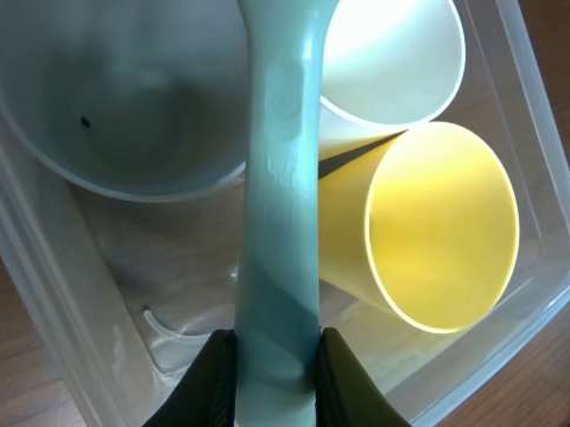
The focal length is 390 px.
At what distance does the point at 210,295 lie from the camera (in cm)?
19.3

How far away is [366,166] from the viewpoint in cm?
13.7

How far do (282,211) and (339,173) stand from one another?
0.240 feet

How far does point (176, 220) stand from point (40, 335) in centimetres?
7.7

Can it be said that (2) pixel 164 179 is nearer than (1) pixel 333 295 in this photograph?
Yes

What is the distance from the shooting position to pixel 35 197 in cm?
16.2

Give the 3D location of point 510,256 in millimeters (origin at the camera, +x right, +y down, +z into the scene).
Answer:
(86, 17, 152)

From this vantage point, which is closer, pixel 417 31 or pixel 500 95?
pixel 417 31

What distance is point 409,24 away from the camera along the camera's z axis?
0.529 feet

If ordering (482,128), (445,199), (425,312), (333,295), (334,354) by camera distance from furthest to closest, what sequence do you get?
(482,128) > (333,295) > (445,199) > (425,312) > (334,354)

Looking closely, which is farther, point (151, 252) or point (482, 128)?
point (482, 128)

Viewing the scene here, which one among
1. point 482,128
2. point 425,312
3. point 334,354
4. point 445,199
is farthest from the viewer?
point 482,128

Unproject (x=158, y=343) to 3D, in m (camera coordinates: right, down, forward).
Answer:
(-0.061, 0.062, 0.181)

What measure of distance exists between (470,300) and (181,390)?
0.411 ft

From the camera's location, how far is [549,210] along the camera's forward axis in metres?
0.309

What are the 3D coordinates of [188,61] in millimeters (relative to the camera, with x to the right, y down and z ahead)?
(-45, -71, 177)

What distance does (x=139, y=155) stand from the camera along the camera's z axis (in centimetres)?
17.5

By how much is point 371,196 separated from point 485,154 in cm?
5.6

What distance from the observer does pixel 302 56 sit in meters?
0.088

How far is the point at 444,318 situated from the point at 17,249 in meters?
0.177

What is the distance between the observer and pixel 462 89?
276 mm

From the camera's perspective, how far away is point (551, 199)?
312 mm

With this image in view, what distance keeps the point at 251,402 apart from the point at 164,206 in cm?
12.2
